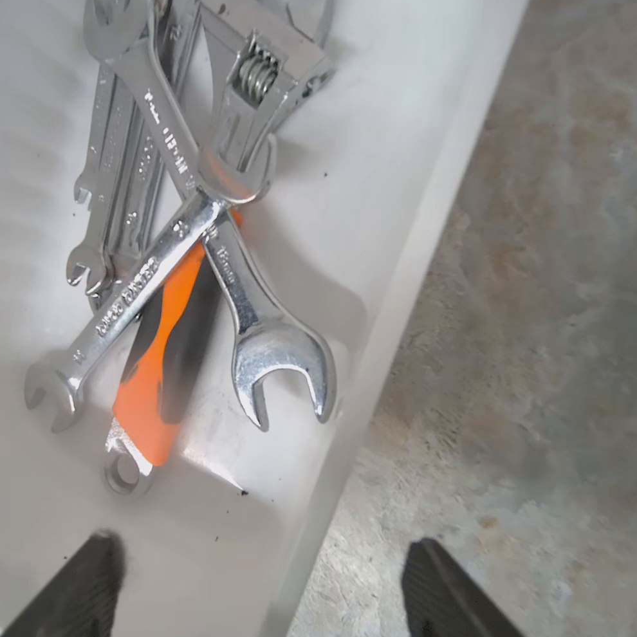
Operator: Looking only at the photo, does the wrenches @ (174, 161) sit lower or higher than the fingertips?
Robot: higher
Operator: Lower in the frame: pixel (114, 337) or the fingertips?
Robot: the fingertips
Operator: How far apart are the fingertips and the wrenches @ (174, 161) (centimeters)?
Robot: roughly 12.8 centimeters
